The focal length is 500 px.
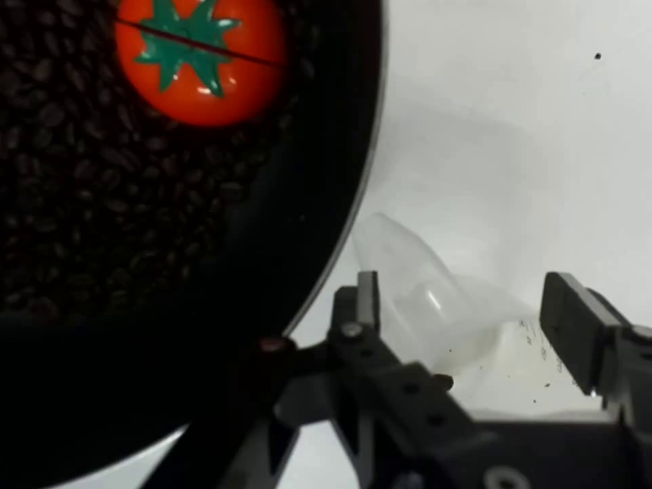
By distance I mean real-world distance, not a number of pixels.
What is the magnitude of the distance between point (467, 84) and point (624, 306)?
15.6 cm

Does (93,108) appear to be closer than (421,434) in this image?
No

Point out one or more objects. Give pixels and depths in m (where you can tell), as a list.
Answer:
- cup (511, 367): 0.274 m
- red tomato (205, 108): 0.182 m
- clear handle (402, 271)

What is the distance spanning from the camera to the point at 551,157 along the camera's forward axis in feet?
0.794

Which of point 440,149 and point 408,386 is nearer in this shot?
point 408,386

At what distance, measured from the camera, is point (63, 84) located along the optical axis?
0.699 ft

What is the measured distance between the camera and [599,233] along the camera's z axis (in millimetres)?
255

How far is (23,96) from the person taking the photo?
214 millimetres

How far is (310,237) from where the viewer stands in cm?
17.9

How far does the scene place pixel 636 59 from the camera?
0.230 meters

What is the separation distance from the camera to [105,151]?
8.60 inches

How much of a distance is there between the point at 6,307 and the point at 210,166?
0.358ft

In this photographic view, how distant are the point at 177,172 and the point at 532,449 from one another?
181 mm

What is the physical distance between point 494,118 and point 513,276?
8.4 cm

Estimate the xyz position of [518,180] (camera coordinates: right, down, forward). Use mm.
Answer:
(97, -33, 244)

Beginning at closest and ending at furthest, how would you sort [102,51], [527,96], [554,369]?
[102,51] → [527,96] → [554,369]

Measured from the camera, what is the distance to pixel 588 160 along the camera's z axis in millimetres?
243

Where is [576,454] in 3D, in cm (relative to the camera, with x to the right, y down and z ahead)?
(4.4, 3.7, 8.4)
